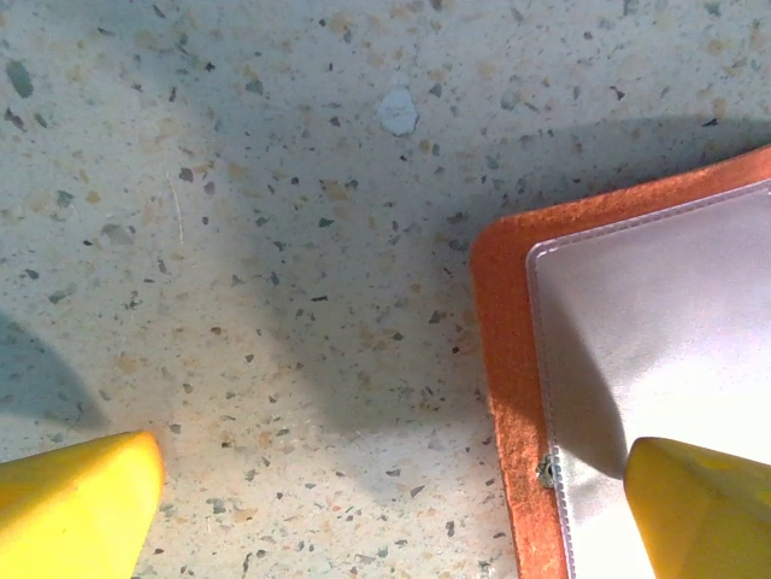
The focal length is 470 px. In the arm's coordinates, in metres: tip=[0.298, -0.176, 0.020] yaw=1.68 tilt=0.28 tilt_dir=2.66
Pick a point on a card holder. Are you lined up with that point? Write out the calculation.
Card holder: at (651, 314)
Spot straight below the gripper: (384, 434)
Error right in the image ≈ 0.054 m
Error up in the image ≈ 0.027 m
Image right, in the arm's axes = (cos(yaw), sin(yaw)) = (cos(1.68), sin(1.68)) = (-0.109, 0.994)
Image up, in the arm's axes = (-sin(yaw), cos(yaw)) = (-0.994, -0.109)
Move = error right × image right + error up × image up = 0.054 × (-0.109, 0.994) + 0.027 × (-0.994, -0.109) = (-0.033, 0.051) m
Target = tip + move = (0.298, -0.176) + (-0.033, 0.051) = (0.265, -0.125) m
Length of the move = √((-0.033)² + 0.051²) = 0.061 m
Lined up (within 0.02 m)? 0.061 ≥ 0.02, so no
